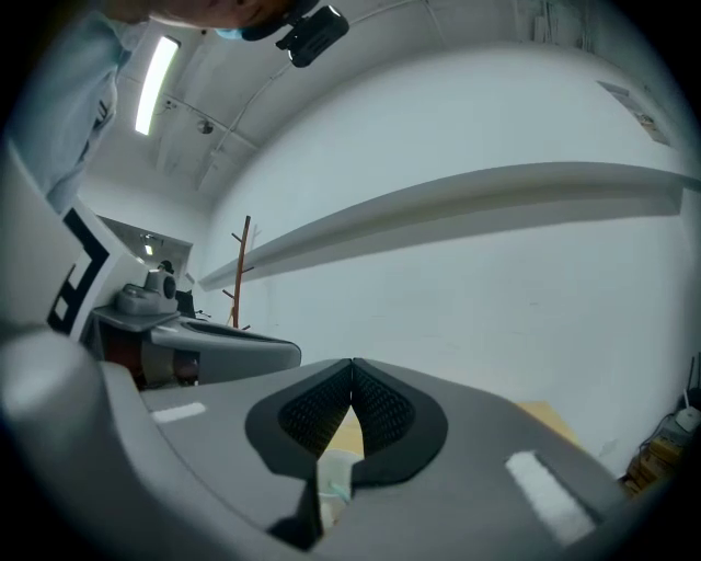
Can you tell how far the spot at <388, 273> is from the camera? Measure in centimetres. 67.7 cm.
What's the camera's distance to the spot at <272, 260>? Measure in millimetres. 1176 mm.
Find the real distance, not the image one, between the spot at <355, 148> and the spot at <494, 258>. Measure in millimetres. 786 mm.
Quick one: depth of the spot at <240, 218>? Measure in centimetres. 136.4 cm.
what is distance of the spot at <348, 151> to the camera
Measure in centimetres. 72.5 cm.
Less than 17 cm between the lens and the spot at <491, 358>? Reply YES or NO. NO.
